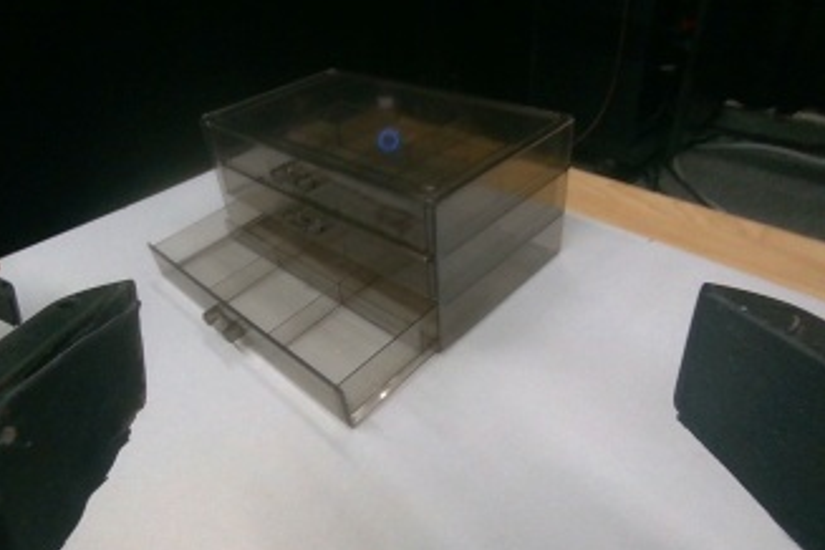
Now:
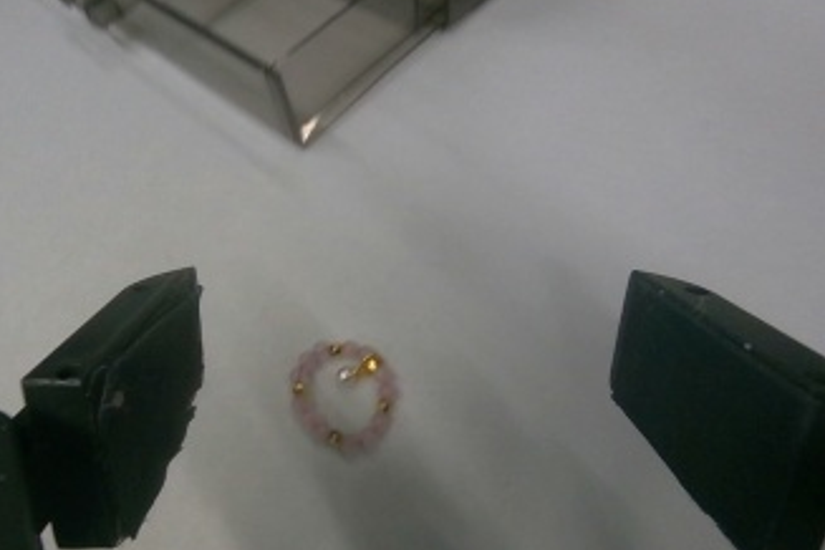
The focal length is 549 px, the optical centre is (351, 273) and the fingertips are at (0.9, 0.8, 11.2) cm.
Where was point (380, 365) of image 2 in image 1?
out of view
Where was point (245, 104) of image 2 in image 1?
[316, 396]
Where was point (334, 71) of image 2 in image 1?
[372, 378]
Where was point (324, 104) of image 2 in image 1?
[366, 399]
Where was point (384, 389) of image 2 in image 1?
out of view
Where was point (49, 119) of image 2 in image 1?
[194, 399]
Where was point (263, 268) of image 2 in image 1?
[327, 506]
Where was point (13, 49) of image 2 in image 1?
[171, 349]
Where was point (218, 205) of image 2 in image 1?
[299, 463]
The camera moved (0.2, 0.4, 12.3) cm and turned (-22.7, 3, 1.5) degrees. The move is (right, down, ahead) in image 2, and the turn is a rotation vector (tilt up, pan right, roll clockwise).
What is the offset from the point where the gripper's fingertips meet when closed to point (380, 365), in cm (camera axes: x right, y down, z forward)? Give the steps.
Match in image 1: out of view, so can't triangulate
Estimated depth ≈ 13.8 cm
Right of the camera = (x − centre x) × depth / focal length = (380 − 351) × 13.8 / 549 = 0.7 cm
Down from the camera = (y − centre y) × depth / focal length = (365 − 273) × 13.8 / 549 = 2.3 cm
Offset = (right, down, depth) − fingertips = (0.7, 2.3, 13.8) − (0.9, 0.8, 11.2) = (-0.2, 1.5, 2.6) cm
If I closed now, would that point be between the fingertips? no
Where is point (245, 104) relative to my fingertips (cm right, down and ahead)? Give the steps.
Match in image 1: (316, 396)
Lens distortion: small
Corrected for the turn = (316, 396) rotated by (22.7, -3, -1.5) degrees = (287, 177)
Disparity in y = 177 − 104 = 73 px
Pixels from centre = 177 − 273 = -96 px
Depth = (focal length × move down − pixels from centre × move ahead) / disparity = (549 × 0.4 − (-96) × 12.3) / 73 = (219.6 − (-1180.8)) / 73 = 1400.4 / 73 = 19.2 cm
Right of the camera = (x − centre x) × depth / focal length = (245 − 351) × 19.2 / 549 = -3.7 cm
Down from the camera = (y − centre y) × depth / focal length = (104 − 273) × 19.2 / 549 = -5.9 cm
Offset = (right, down, depth) − fingertips = (-3.7, -5.9, 19.2) − (0.9, 0.8, 11.2) = (-4.6, -6.7, 8.0) cm
If I closed now, would that point be between the fingertips? no
